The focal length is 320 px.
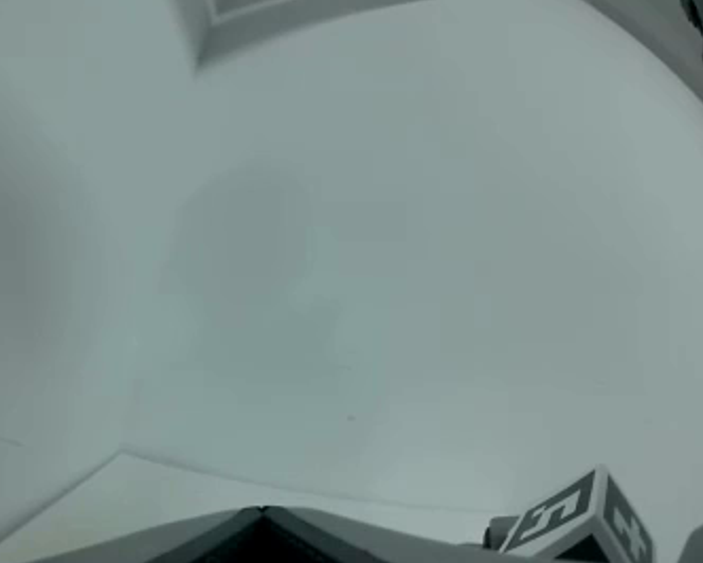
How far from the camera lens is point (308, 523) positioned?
80 mm

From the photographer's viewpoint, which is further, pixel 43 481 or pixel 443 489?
pixel 443 489

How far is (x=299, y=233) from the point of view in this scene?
0.58 meters

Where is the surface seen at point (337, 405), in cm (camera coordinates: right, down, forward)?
(-1.8, 21.4, 53.0)

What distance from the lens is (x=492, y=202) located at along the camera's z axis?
0.68m

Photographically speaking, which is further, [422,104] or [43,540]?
[422,104]

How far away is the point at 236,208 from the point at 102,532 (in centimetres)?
54.7

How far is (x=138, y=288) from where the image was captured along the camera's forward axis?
48.2cm

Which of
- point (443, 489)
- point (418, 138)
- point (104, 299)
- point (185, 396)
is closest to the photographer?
point (104, 299)

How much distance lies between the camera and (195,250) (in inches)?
20.95

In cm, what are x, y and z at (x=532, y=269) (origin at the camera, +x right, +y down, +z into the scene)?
(37.9, -3.6, 67.1)

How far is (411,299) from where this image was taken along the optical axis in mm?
597

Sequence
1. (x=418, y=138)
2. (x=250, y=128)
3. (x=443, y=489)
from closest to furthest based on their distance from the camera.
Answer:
(x=443, y=489), (x=250, y=128), (x=418, y=138)

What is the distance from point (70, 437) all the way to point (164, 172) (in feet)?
1.60

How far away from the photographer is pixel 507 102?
0.76 meters

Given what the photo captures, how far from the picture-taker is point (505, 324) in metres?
0.63

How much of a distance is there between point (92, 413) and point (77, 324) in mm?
146

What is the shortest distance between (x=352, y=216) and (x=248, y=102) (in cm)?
32.0

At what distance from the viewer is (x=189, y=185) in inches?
21.84

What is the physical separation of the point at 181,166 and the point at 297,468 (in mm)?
611

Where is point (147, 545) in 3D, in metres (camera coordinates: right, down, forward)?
(-0.052, 0.069, 0.054)

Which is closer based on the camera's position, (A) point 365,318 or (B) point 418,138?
(A) point 365,318

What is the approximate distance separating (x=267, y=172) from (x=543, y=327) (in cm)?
62.6
